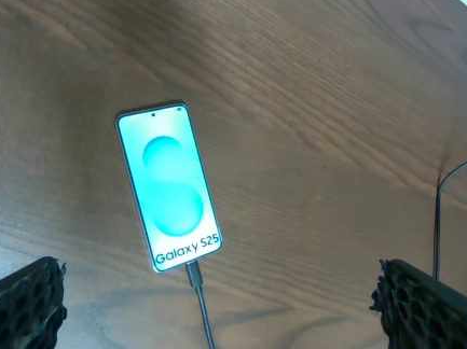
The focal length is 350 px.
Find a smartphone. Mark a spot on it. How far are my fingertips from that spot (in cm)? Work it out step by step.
Where the fingertips would meet: at (216, 279), depth ≈ 9.5 cm
Smartphone: at (155, 128), depth ≈ 32.1 cm
Forward = object depth - fingertip depth = 32.1 - 9.5 = 22.6 cm
Right of the fingertips ≈ -5.8 cm
Down from the fingertips ≈ -5.9 cm
Distance = √(forward² + right² + down²) = √(22.6² + (-5.8)² + (-5.9)²) = 24.1 cm
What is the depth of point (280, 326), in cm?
37.2
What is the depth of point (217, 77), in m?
0.365
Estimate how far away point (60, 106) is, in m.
0.296
